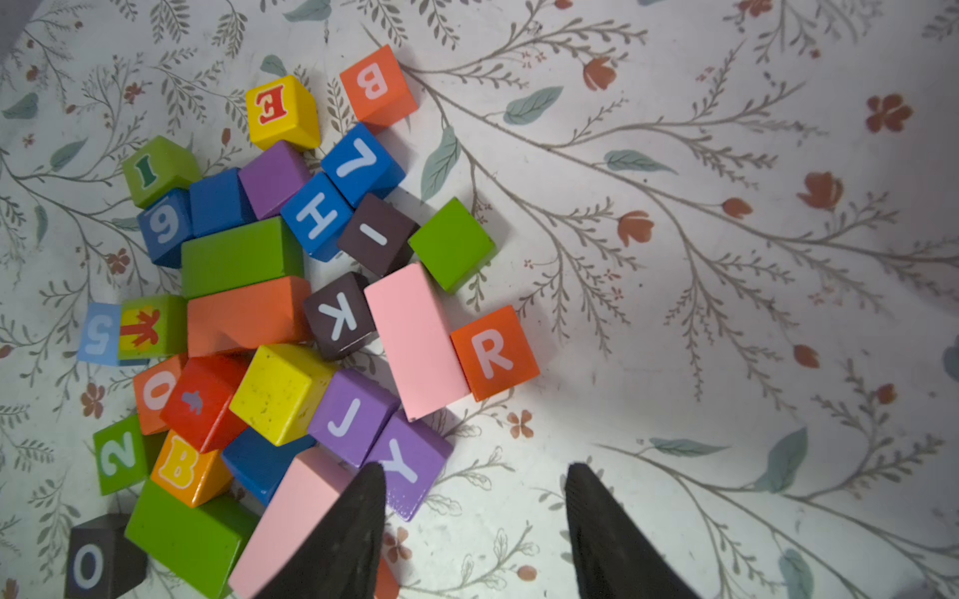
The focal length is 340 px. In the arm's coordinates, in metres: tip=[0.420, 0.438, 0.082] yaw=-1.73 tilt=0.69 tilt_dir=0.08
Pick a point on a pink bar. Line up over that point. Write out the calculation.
Pink bar: at (414, 339)
Where the gripper would land: (501, 443)
Gap right in the picture ≈ -0.036 m
Gap up in the picture ≈ 0.042 m
Picture right, in the arm's axes = (cos(yaw), sin(yaw)) = (cos(-1.73), sin(-1.73)) = (-0.159, -0.987)
Picture up, in the arm's axes = (-sin(yaw), cos(yaw)) = (0.987, -0.159)
Move = gap right × picture right + gap up × picture up = -0.036 × (-0.159, -0.987) + 0.042 × (0.987, -0.159) = (0.047, 0.029) m
Goal = tip + move = (0.420, 0.438) + (0.047, 0.029) = (0.467, 0.467) m
Distance to move = √(0.047² + 0.029²) = 0.055 m
Lined up already (within 0.02 m)? 0.055 ≥ 0.02, so no
